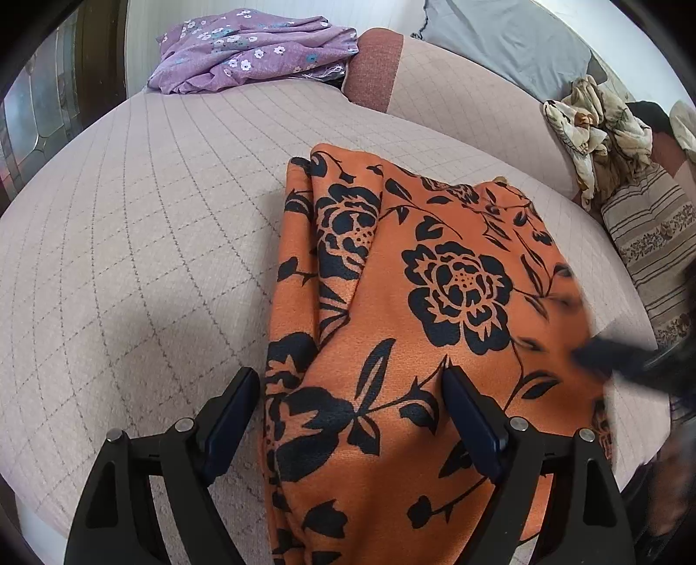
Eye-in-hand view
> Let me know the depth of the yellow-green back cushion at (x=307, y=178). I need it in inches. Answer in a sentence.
I don't see any yellow-green back cushion in this image.
> So how far away from us is the pale quilted cushion at (x=130, y=224) in this picture? I need it in inches. Answer in a sentence.
The pale quilted cushion at (x=130, y=224) sits about 5.8 in away.
> distance camera the point at (x=519, y=373)
I need it in inches. Tell me briefly.
Depth: 4.6 in.
